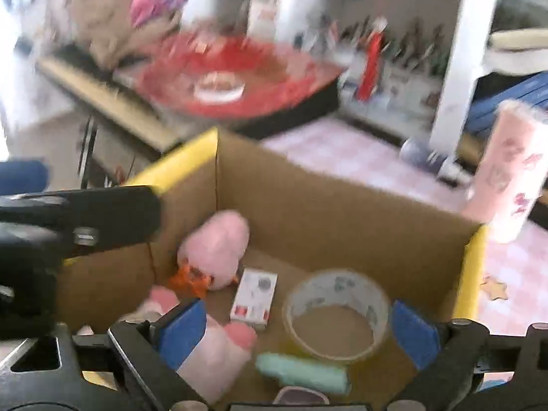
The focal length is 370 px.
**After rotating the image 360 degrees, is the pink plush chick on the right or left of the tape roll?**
left

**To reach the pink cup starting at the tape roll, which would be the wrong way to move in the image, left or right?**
left

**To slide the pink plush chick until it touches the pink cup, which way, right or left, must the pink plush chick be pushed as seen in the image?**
right

